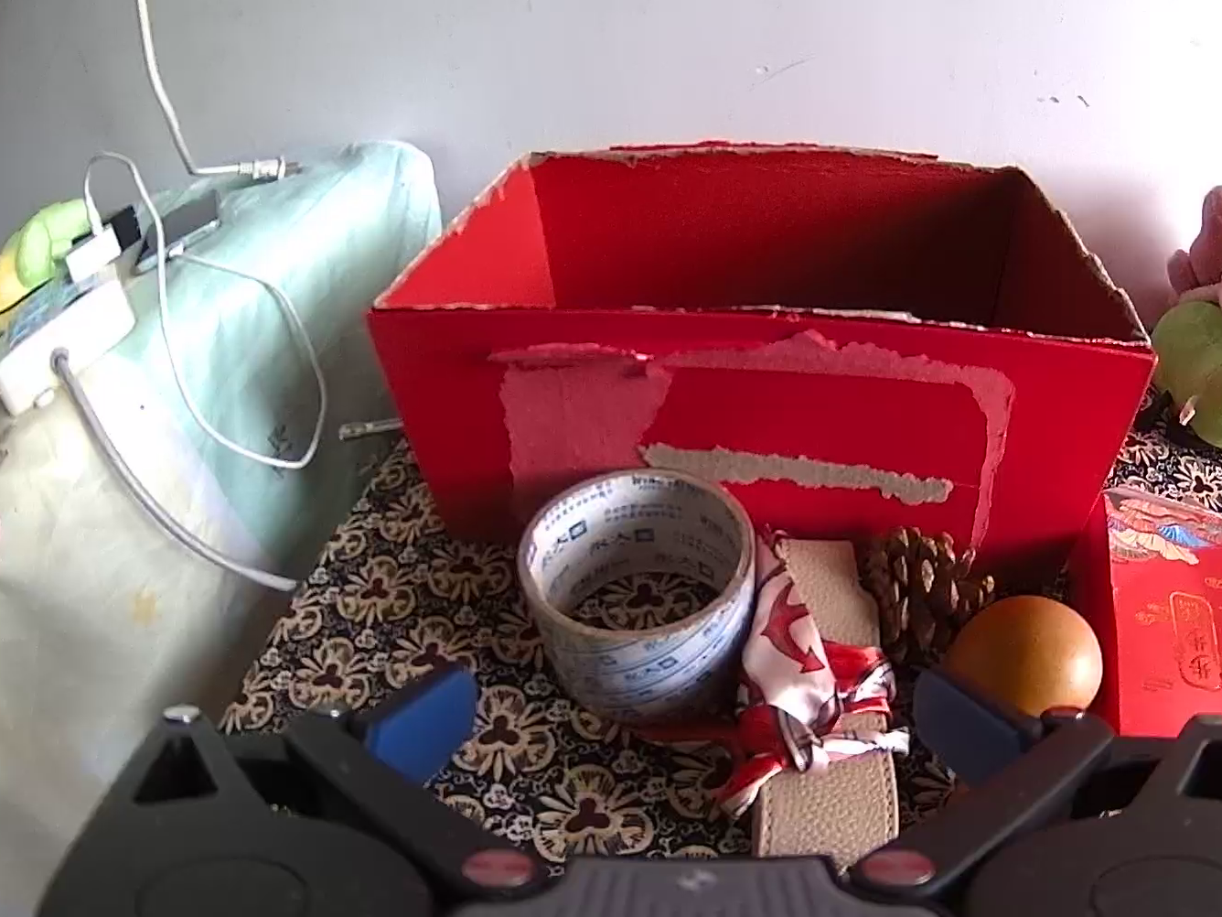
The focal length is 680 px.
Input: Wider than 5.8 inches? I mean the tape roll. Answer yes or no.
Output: no
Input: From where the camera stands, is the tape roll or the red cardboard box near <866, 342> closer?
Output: the red cardboard box
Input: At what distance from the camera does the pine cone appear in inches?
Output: 9.4 inches
